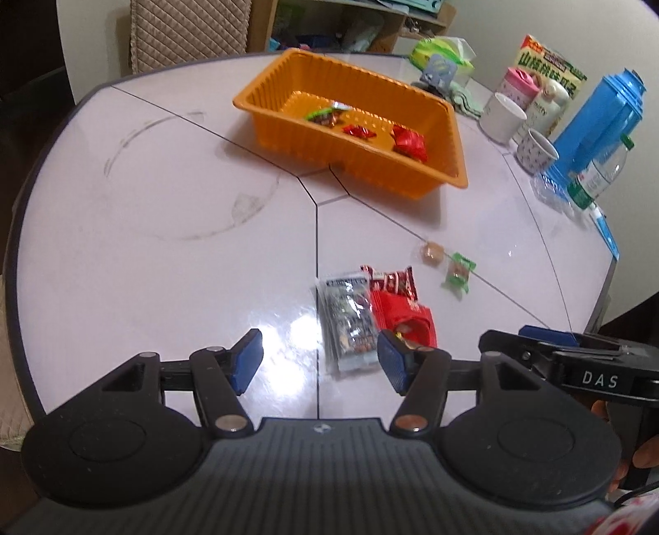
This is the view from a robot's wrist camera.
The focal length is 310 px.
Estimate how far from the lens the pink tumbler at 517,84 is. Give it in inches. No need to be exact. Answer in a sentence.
It's 20in away.
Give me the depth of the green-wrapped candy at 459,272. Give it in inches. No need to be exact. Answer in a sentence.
It's 12in away.
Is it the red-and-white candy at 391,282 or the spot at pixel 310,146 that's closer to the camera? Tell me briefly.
the red-and-white candy at 391,282
